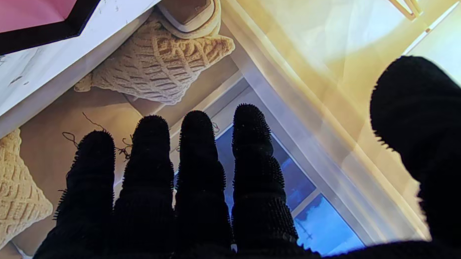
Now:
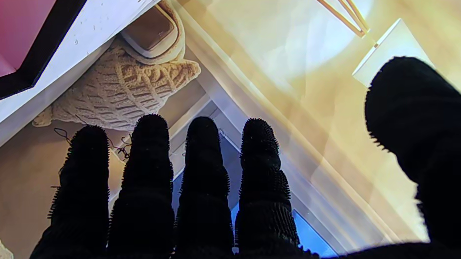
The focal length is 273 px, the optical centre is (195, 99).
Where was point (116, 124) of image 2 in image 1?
[150, 94]
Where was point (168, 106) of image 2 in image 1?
[201, 80]
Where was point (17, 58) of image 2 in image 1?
[65, 8]
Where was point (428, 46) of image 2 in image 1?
out of view
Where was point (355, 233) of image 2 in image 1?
[384, 223]
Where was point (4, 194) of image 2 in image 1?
[47, 150]
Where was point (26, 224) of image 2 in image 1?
[64, 180]
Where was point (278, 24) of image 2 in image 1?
[320, 3]
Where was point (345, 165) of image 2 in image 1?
[380, 154]
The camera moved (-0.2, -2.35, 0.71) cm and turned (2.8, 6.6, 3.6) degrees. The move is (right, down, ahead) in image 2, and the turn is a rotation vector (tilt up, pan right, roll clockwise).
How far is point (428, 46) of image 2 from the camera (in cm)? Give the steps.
Same point in image 1: out of view, so can't triangulate
Depth ≈ 71.5 cm
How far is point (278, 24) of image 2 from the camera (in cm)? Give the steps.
Same point in image 1: (320, 3)
Lens distortion: small
Without the rotation = (320, 3) rotated by (-2.8, -6.6, -3.6) degrees = (277, 15)
Disparity in y = 15 - 24 = -9 px, too small to triangulate
Depth ≈ 62.6 cm
